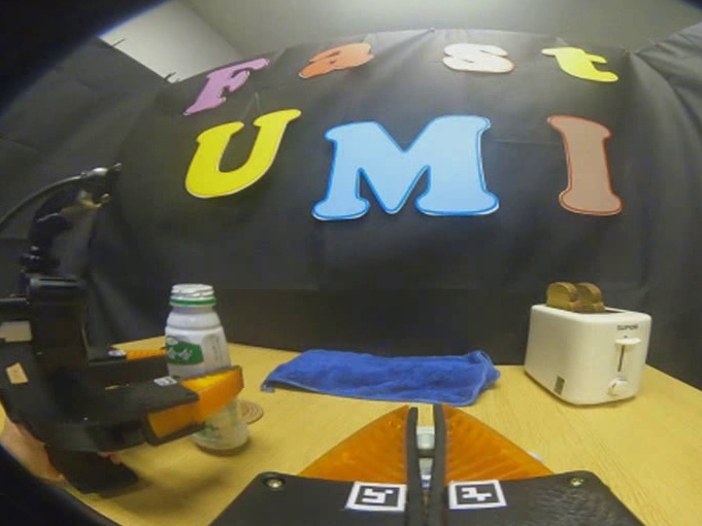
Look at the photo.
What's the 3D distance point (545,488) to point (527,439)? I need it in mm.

I'd say 299 millimeters.

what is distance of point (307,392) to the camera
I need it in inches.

That's 18.0 inches.

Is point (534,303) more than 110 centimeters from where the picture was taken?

No

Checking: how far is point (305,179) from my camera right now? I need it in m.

It's 0.719 meters away.

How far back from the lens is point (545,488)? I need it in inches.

Roughly 2.0 inches.

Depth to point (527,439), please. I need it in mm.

265 millimeters or so.

